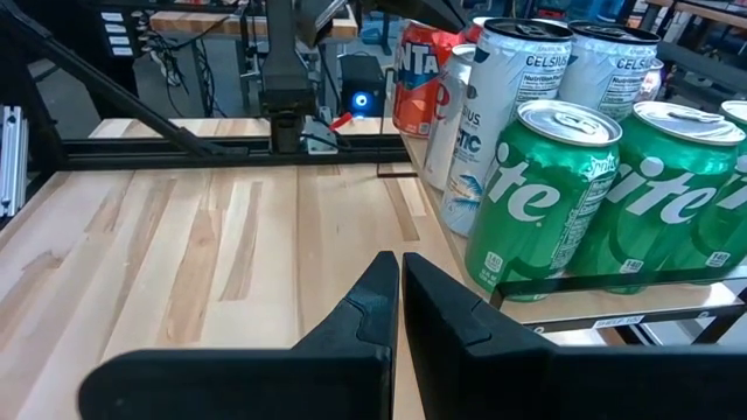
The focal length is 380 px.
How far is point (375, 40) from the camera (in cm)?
391.3
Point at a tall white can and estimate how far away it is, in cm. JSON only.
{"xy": [522, 51], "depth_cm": 21.7}
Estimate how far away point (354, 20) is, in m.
1.519
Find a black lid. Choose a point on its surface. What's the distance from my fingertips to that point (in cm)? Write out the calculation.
Where the fingertips would meet: pixel (407, 270), depth ≈ 10.9 cm
Black lid: pixel (528, 29), depth ≈ 22.9 cm
Forward = object depth - fingertip depth = 22.9 - 10.9 = 12.0 cm
Right of the fingertips ≈ 8.6 cm
Down from the fingertips ≈ -12.6 cm
Straight-line distance = √(forward² + right² + down²) = √(12.0² + 8.6² + (-12.6)²) = 19.4 cm
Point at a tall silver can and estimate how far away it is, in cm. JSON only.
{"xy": [455, 74], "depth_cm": 29.0}
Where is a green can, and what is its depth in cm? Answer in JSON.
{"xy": [553, 168], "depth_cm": 19.1}
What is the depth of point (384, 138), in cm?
71.0
